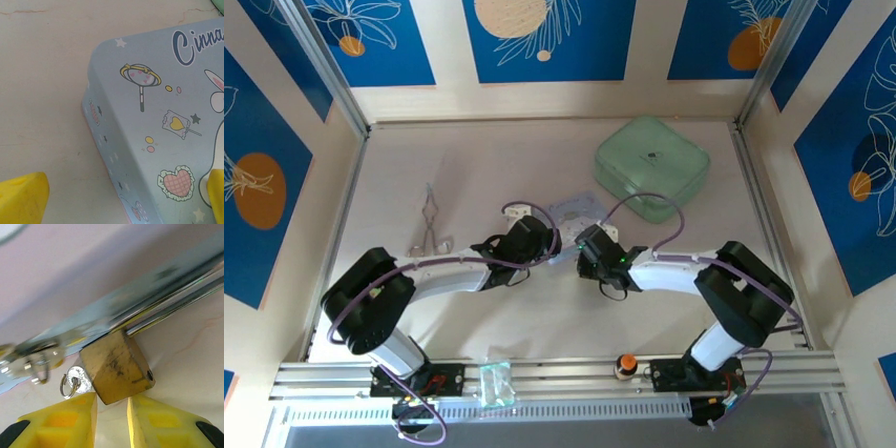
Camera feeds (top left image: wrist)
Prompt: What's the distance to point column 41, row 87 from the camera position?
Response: about 0.156 meters

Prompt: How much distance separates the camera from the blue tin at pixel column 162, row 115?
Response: about 0.092 meters

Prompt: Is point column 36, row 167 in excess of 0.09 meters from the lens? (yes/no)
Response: yes

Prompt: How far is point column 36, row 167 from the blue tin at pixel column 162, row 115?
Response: about 0.099 meters

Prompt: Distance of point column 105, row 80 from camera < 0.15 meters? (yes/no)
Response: yes

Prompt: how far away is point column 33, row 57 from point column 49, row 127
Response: about 0.061 meters

